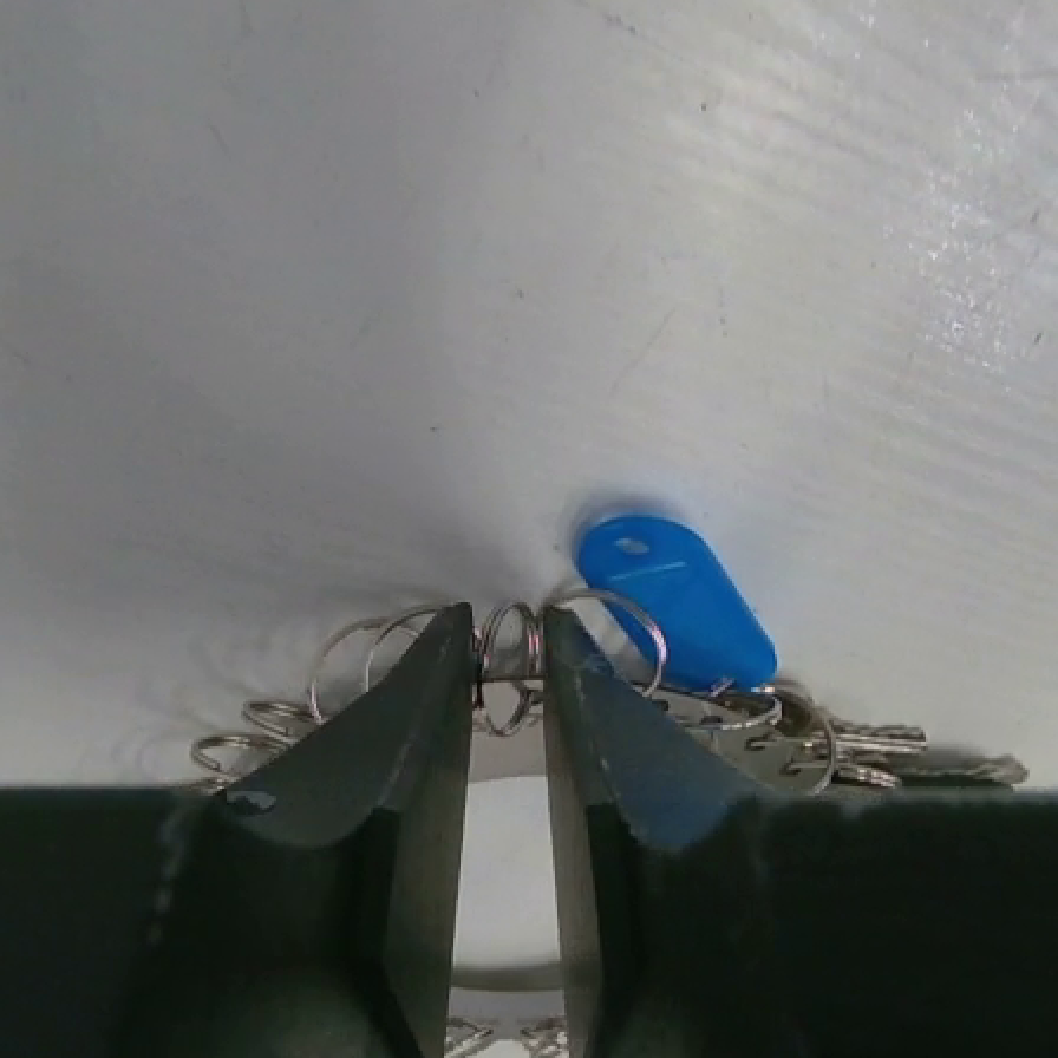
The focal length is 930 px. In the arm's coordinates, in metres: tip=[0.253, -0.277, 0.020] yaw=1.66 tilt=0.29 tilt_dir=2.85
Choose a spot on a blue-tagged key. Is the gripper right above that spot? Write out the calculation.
Blue-tagged key: at (648, 560)
Spot straight below the gripper: (500, 597)
Offset right in the picture ~ 0.023 m
Offset up in the picture ~ 0.008 m
Picture right, in the arm's axes = (cos(yaw), sin(yaw)) = (cos(1.66), sin(1.66)) = (-0.089, 0.996)
Picture up, in the arm's axes = (-sin(yaw), cos(yaw)) = (-0.996, -0.089)
Move = offset right * picture right + offset up * picture up = 0.023 * (-0.089, 0.996) + 0.008 * (-0.996, -0.089) = (-0.010, 0.022) m
Target = tip + move = (0.253, -0.277) + (-0.010, 0.022) = (0.243, -0.255) m
Distance to move = sqrt((-0.010)**2 + 0.022**2) = 0.024 m
Lined up (within 0.02 m)? 0.024 >= 0.02, so no
